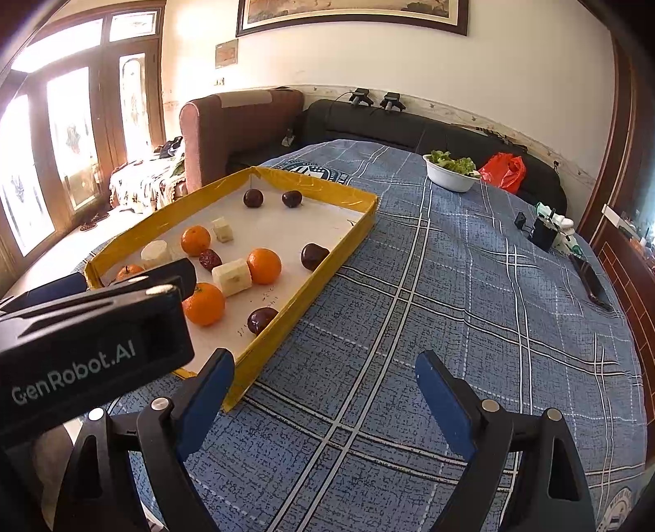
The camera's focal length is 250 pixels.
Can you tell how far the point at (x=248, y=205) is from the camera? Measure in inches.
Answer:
The camera is separated from the point at (x=248, y=205) by 13.9 inches.
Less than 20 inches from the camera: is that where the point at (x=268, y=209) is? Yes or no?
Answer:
yes
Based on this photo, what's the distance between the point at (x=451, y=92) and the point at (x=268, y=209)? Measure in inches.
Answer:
Measured in 3D, the distance from the point at (x=451, y=92) to the point at (x=268, y=209) is 64.9 inches.
